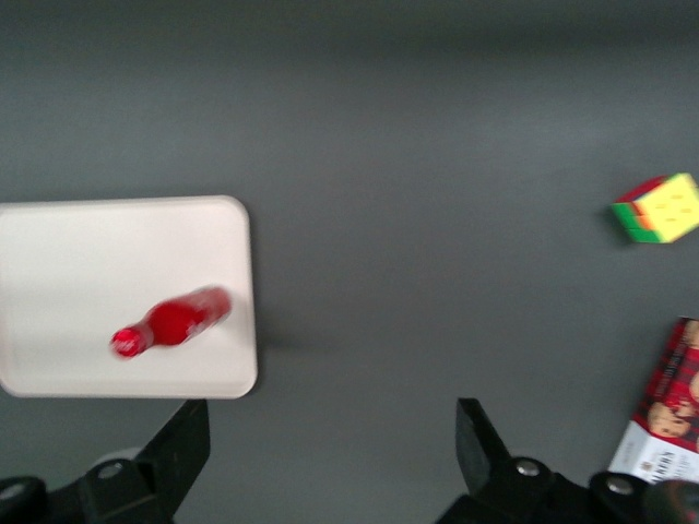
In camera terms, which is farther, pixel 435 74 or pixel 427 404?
pixel 427 404

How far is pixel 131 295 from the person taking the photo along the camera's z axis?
56.9 centimetres

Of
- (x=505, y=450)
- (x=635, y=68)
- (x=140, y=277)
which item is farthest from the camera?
(x=140, y=277)

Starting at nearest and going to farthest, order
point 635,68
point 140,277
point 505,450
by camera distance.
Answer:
point 505,450 → point 635,68 → point 140,277

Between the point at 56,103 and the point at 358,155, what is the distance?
0.409 m

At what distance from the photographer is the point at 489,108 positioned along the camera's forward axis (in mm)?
508

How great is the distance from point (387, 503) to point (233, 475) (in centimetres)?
21.7

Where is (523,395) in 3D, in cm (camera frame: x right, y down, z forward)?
(21.8, 17.2, 54.0)

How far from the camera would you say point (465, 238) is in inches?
20.69

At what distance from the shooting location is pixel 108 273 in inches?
22.37

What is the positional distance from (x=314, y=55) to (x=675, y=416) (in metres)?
0.613

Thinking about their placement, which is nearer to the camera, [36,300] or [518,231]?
[518,231]

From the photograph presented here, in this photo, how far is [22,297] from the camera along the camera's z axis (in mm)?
583

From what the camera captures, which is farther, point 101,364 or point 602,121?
point 101,364

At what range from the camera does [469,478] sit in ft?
0.388

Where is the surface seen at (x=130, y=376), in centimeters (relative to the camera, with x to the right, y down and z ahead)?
(-31.1, 15.8, 58.0)

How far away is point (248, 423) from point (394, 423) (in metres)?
0.200

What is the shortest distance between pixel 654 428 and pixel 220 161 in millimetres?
625

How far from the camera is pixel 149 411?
0.586m

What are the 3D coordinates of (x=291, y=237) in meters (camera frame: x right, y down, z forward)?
(-0.082, -0.032, 0.544)

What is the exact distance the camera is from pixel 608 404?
532 mm

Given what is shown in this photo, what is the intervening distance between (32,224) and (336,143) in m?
0.433

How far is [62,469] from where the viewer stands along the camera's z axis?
60.7 centimetres
